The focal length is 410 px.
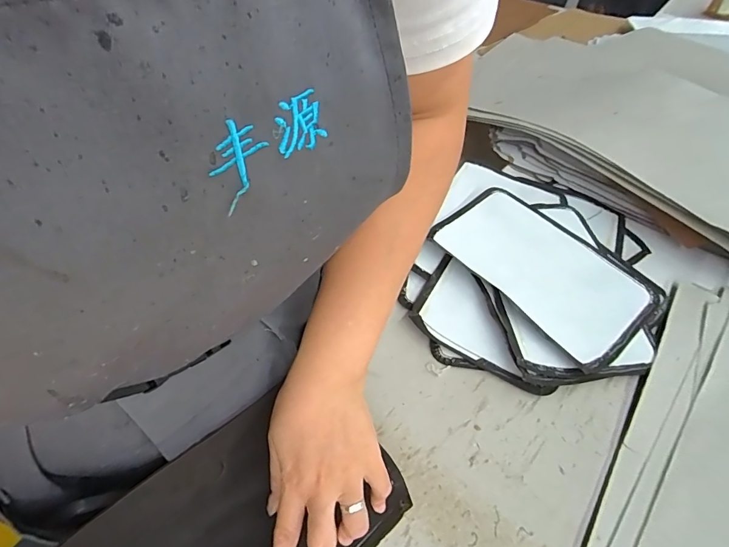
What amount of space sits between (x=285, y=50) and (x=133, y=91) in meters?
0.04

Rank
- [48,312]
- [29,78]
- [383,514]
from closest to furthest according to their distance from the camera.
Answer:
[29,78] → [48,312] → [383,514]

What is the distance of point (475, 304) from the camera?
1.383 feet

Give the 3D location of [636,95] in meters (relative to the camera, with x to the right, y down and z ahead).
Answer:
(0.450, -0.294, 0.680)

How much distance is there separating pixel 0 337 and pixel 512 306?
0.39 m

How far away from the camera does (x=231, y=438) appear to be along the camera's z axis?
306 mm

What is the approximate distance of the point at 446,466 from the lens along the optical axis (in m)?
0.34

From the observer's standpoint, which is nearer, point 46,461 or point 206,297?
point 206,297

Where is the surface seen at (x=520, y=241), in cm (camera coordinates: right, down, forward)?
(17.2, -3.5, 45.6)

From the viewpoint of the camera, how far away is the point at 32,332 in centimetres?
11.4

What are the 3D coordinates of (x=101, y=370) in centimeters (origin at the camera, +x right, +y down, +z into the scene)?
(-9.2, 3.4, 14.5)

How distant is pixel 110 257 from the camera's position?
111 mm

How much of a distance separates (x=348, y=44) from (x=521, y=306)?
340mm

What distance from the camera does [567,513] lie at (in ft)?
1.03

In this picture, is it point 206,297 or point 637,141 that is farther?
point 637,141

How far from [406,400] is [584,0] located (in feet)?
6.58

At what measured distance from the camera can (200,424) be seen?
0.28 m

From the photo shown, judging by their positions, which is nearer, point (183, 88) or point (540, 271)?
point (183, 88)

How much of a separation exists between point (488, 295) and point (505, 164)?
25.7cm

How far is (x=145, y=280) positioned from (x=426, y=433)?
0.968 ft

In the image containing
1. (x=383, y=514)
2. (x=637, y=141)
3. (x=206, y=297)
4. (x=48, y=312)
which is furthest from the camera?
(x=637, y=141)

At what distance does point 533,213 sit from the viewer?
0.50 m

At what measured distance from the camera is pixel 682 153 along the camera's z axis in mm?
592
